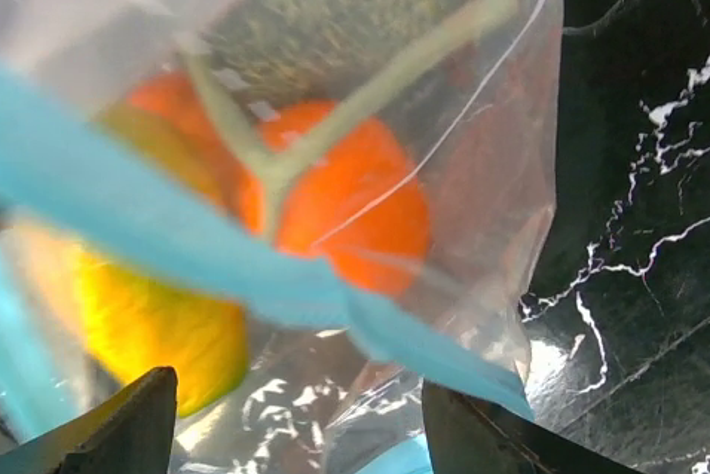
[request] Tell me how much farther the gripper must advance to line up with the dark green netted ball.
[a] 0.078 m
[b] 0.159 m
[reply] b
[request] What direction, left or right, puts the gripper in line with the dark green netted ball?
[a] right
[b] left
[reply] a
